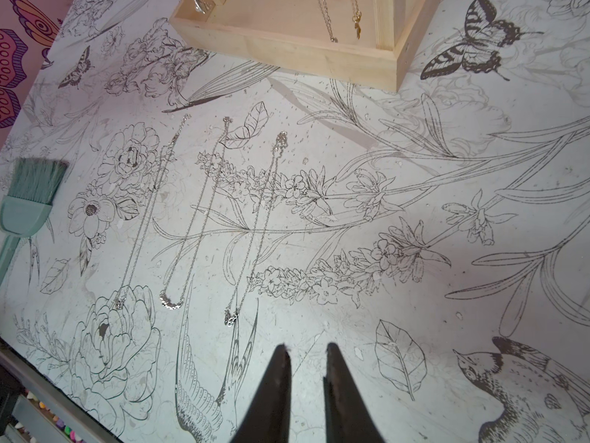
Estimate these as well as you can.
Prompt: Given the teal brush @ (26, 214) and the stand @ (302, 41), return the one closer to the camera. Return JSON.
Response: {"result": "stand"}

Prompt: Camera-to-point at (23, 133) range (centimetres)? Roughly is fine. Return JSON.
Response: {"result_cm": 47}

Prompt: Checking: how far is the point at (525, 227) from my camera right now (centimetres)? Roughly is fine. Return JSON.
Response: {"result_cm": 17}

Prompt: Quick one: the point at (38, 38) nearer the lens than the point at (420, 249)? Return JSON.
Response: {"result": false}

